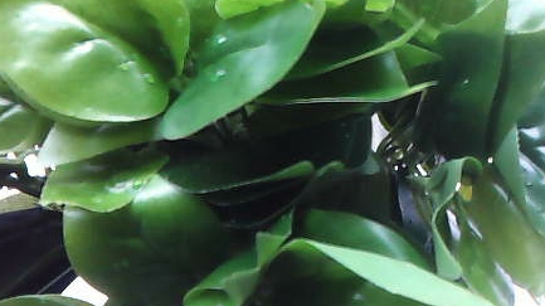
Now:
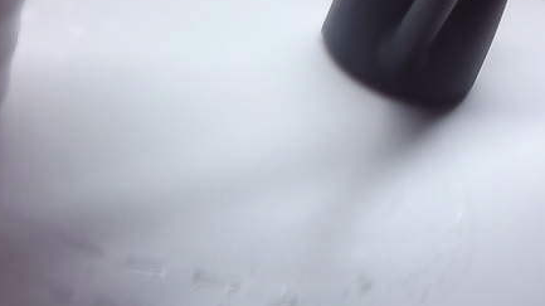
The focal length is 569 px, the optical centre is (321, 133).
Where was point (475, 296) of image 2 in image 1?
out of view
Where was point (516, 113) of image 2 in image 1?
out of view
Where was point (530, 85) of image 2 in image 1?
out of view
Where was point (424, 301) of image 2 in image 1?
out of view
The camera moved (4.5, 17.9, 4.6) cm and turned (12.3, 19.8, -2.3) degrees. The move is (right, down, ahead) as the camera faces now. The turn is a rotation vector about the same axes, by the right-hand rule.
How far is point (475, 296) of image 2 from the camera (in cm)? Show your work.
Match in image 1: out of view, so can't triangulate
Depth by eye: about 29.8 cm
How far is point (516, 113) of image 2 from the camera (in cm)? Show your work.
Match in image 1: out of view, so can't triangulate
Depth by eye: about 46.8 cm
